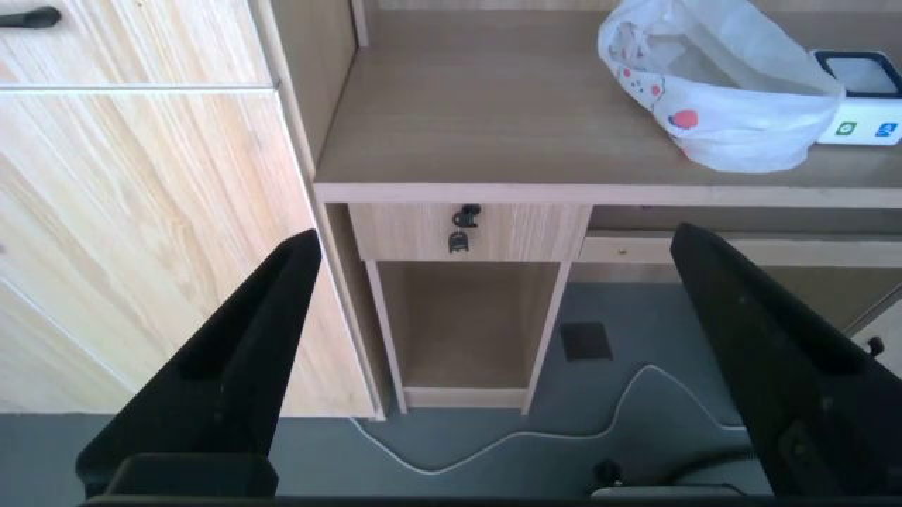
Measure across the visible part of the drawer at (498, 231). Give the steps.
Physical span ≈ 29.2 cm
Opposite edges: (355, 231), (585, 231)
Span in the image = 585 − 355 = 230 px
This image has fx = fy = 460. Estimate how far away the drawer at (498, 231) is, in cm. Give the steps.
Depth = focal length × physical span ÷ span in the image = 460 × 29.2 ÷ 230 = 58.4 cm
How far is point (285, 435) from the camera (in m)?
1.071
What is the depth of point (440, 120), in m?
0.590
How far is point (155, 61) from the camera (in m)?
0.411
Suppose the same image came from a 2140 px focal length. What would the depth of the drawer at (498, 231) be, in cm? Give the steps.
Depth = focal length × physical span ÷ span in the image = 2140 × 29.2 ÷ 230 = 271.7 cm
